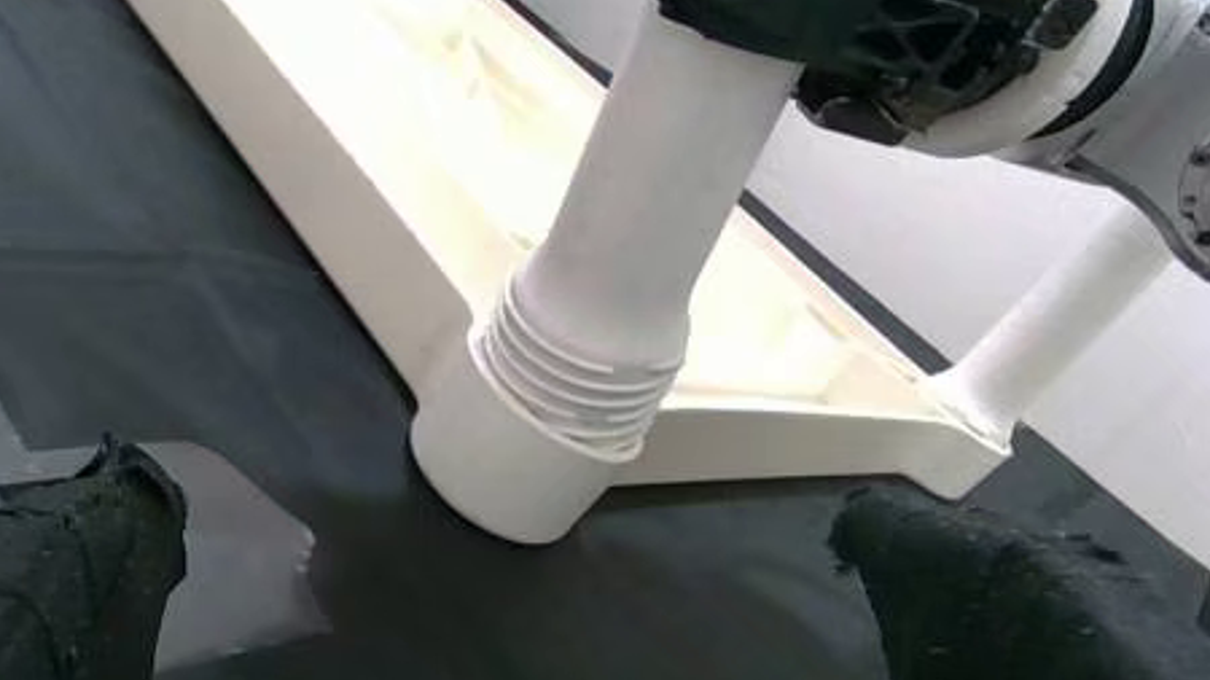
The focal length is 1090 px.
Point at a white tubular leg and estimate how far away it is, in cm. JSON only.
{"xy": [1076, 299], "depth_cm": 51.0}
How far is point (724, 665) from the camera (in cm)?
30.0
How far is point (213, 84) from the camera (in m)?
0.406
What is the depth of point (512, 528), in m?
0.286
